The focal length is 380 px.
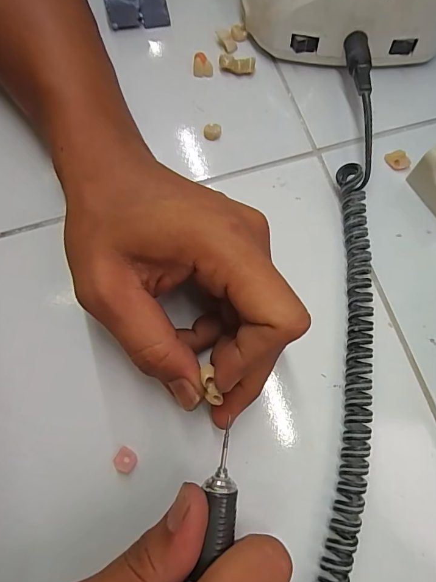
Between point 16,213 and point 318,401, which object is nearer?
point 318,401

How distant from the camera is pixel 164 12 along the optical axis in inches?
10.99

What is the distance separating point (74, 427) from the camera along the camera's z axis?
21.7 centimetres

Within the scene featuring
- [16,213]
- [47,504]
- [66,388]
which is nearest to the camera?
[47,504]

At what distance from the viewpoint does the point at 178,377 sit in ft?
0.589

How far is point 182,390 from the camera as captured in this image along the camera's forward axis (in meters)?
0.181

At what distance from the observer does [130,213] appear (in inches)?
6.64

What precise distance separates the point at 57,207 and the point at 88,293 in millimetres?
104

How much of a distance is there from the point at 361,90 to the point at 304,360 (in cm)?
17.8

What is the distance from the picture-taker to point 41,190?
0.254 metres

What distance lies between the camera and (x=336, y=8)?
232mm

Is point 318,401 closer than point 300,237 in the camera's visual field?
Yes

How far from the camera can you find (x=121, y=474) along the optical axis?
20.4 centimetres

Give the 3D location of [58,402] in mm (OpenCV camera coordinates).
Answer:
(-86, 61, 222)

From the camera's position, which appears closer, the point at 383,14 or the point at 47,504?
the point at 47,504

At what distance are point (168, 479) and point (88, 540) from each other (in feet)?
0.144

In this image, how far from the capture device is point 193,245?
0.515 feet

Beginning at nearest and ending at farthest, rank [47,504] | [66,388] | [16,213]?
1. [47,504]
2. [66,388]
3. [16,213]

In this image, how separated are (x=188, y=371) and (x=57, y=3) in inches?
8.81

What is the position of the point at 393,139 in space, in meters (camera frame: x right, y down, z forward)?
(0.128, -0.110, 0.258)

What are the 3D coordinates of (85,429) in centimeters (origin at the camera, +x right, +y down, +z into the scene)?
(-6.9, 7.5, 21.6)

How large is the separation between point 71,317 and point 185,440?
9.7 cm

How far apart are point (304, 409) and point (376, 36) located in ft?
0.825
